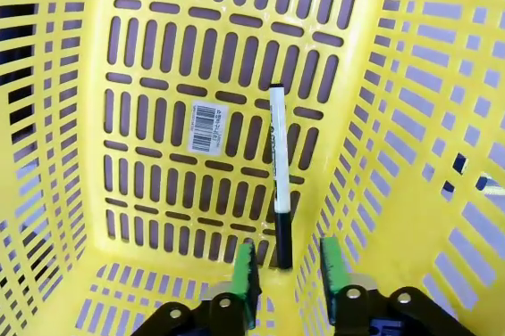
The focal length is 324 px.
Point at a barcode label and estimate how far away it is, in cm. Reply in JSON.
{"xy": [205, 124], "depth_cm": 22.8}
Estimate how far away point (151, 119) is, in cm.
22.4
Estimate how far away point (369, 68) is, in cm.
19.9
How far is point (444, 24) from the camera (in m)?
0.13
